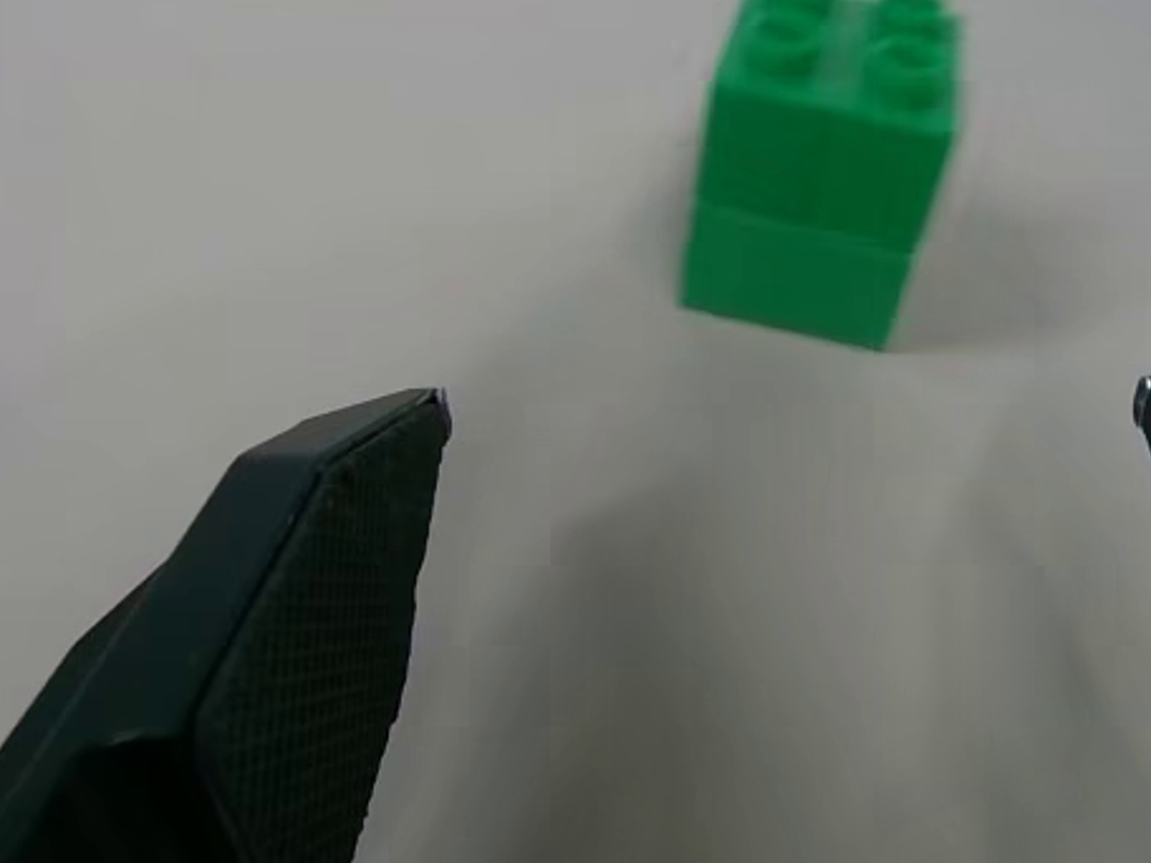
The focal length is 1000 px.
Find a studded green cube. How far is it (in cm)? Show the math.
Position in the image: (824, 155)
Edge pixels: (704, 125), (941, 178)
Size in the image = sqrt((941 - 704)^2 + (178 - 125)^2) = 243 px
Real size ≈ 3.1 cm
Distance from the camera = focal length * real size / size in the image = 1000 * 3.1 / 243 = 12.8 cm
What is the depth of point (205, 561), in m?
0.07
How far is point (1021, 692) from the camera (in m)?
0.11
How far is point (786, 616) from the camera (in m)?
0.11
